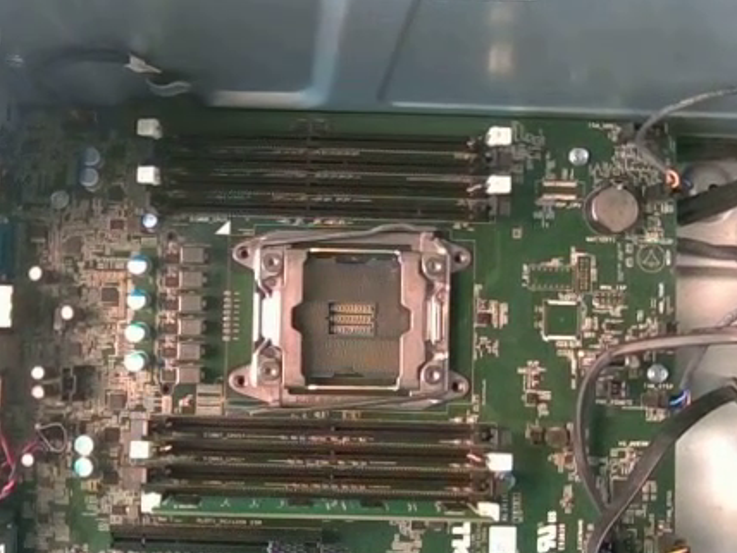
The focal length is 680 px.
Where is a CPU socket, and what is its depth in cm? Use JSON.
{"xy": [353, 304], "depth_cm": 29.7}
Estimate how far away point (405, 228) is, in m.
0.294
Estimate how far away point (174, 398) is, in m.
0.299
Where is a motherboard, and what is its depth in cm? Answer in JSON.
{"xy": [310, 329], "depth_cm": 29.6}
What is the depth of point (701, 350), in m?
0.291
